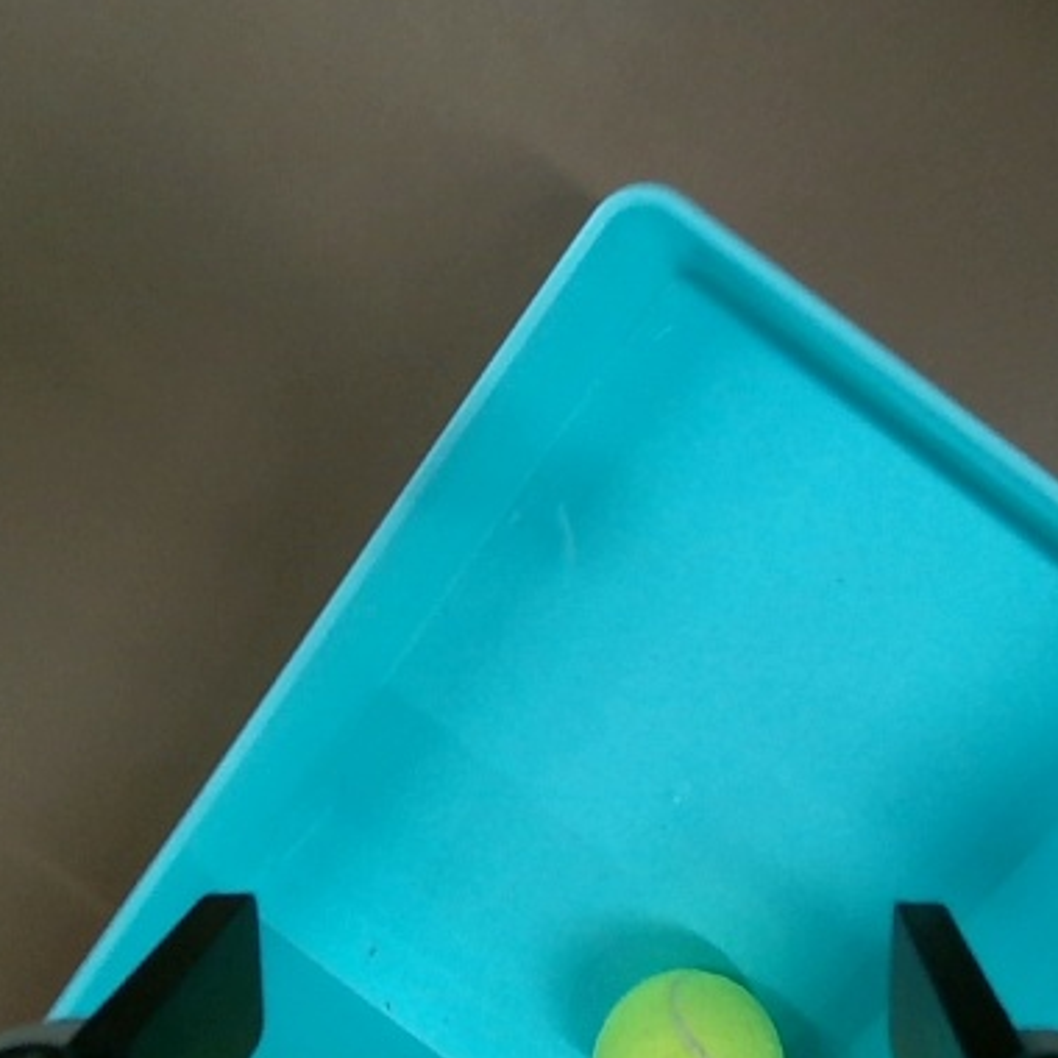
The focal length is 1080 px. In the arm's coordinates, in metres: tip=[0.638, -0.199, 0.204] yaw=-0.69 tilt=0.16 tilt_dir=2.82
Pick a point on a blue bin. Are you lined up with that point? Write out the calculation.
Blue bin: at (719, 655)
Going straight down, the gripper lands at: (706, 607)
Offset right in the image ≈ 0.005 m
Offset up in the image ≈ -0.017 m
Image right, in the arm's axes = (cos(yaw), sin(yaw)) = (cos(-0.69), sin(-0.69)) = (0.771, -0.637)
Image up, in the arm's axes = (-sin(yaw), cos(yaw)) = (0.637, 0.771)
Move = offset right × image right + offset up × image up = 0.005 × (0.771, -0.637) + (-0.017) × (0.637, 0.771) = (-0.007, -0.016) m
New position = tip + move = (0.638, -0.199) + (-0.007, -0.016) = (0.631, -0.215) m
Distance to move = √((-0.007)² + (-0.016)²) = 0.017 m
Lined up (within 0.02 m)? 0.017 < 0.02, so yes
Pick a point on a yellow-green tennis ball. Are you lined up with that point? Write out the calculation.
Yellow-green tennis ball: at (689, 1056)
Going straight down, the gripper lands at: (706, 607)
Offset right in the image ≈ -0.001 m
Offset up in the image ≈ -0.136 m
Image right, in the arm's axes = (cos(yaw), sin(yaw)) = (cos(-0.69), sin(-0.69)) = (0.771, -0.637)
Image up, in the arm's axes = (-sin(yaw), cos(yaw)) = (0.637, 0.771)
Move = offset right × image right + offset up × image up = -0.001 × (0.771, -0.637) + (-0.136) × (0.637, 0.771) = (-0.087, -0.104) m
New position = tip + move = (0.638, -0.199) + (-0.087, -0.104) = (0.551, -0.303) m
Distance to move = √((-0.087)² + (-0.104)²) = 0.136 m
Lined up (within 0.02 m)? 0.136 ≥ 0.02, so no
